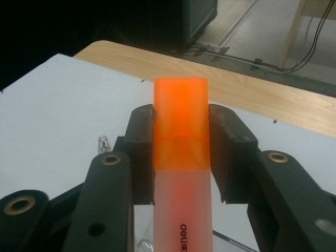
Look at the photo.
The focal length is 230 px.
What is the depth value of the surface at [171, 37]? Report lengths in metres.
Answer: The camera is 1.420 m from the surface at [171, 37].
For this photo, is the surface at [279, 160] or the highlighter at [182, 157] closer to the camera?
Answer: The surface at [279, 160], I think.
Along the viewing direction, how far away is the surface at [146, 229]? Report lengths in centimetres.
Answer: Its depth is about 21.2 cm.
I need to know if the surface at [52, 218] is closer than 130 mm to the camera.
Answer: yep
